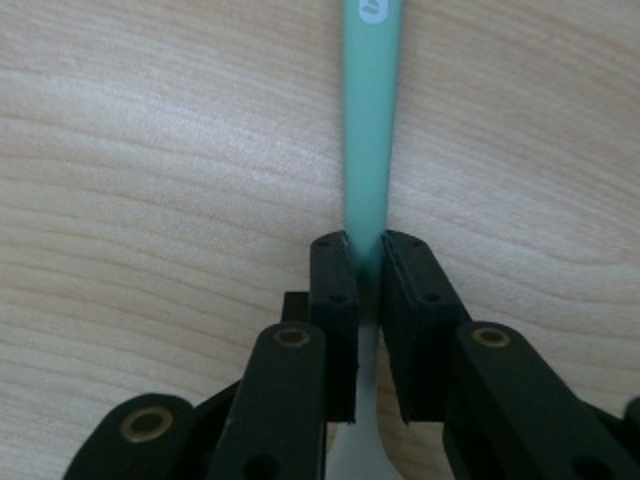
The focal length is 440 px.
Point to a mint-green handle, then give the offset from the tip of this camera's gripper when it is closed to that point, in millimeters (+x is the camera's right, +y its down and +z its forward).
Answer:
(371, 121), offset (0, -30, -25)

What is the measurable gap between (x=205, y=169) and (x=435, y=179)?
6.2 cm

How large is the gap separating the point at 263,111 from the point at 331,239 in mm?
42

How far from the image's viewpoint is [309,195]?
11.7 cm

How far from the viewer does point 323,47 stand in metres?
0.12

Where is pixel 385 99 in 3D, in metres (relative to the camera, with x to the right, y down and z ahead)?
(0.013, -0.028, 0.086)

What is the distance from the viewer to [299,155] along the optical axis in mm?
117

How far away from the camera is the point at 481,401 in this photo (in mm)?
60

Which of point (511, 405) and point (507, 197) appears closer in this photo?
point (511, 405)

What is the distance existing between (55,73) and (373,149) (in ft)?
0.30

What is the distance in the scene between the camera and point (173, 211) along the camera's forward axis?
0.387 feet

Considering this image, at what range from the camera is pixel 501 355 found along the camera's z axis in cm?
6.5

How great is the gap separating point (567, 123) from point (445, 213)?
0.133ft

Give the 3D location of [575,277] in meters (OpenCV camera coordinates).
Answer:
(0.068, 0.010, 0.114)

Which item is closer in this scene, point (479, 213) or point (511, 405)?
point (511, 405)

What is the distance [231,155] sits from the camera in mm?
118

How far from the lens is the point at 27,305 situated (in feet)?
0.39

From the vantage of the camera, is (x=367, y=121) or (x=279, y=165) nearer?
(x=367, y=121)
